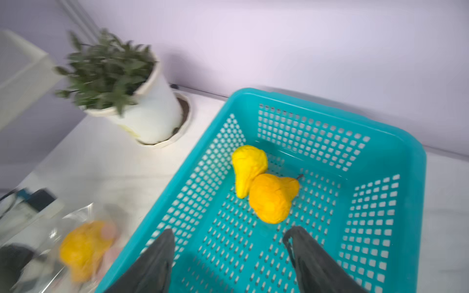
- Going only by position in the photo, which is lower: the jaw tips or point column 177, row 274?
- point column 177, row 274
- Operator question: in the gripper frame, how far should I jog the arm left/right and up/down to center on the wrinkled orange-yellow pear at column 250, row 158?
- right 0.028 m / down 0.056 m
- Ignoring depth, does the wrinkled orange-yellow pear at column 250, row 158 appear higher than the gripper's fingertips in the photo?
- yes
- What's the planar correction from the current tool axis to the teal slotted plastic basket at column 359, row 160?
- right 0.193 m / down 0.046 m
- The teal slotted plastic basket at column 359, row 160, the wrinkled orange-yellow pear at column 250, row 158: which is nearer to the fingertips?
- the wrinkled orange-yellow pear
